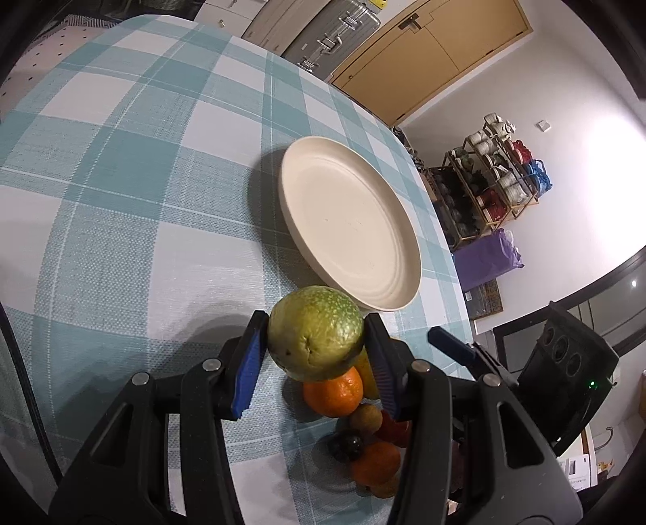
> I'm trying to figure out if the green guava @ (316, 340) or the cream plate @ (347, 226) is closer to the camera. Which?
The green guava.
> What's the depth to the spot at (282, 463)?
Around 12.6 cm.
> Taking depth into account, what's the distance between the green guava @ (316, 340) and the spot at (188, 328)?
Around 8.8 cm.
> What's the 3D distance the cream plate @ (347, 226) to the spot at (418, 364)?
Around 21.7 cm.
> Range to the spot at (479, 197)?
Around 158.8 cm.
